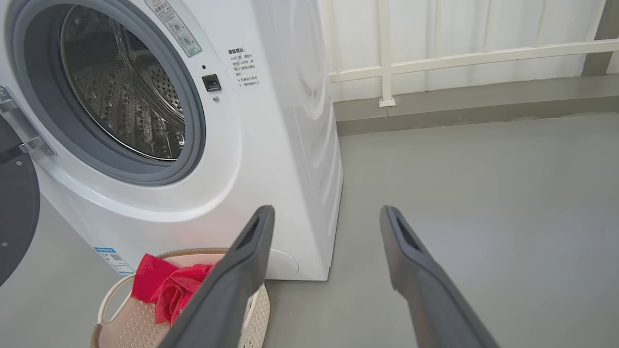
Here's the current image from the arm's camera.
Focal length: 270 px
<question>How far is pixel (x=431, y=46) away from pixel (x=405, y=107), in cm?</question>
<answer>29 cm</answer>
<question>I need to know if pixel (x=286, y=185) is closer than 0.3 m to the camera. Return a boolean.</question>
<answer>false</answer>
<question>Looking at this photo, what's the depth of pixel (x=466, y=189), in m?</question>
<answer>0.82 m</answer>
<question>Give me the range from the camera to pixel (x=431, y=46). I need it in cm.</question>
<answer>123 cm</answer>
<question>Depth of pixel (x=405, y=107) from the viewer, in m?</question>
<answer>1.27 m</answer>
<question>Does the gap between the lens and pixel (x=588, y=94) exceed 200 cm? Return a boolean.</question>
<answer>false</answer>
